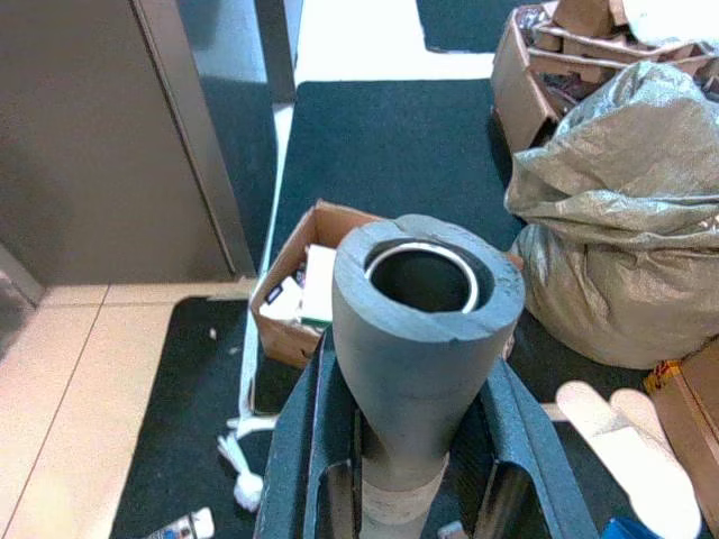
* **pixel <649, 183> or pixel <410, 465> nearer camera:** pixel <410, 465>
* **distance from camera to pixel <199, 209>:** 92 cm
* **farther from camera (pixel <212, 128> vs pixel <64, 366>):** pixel <64, 366>
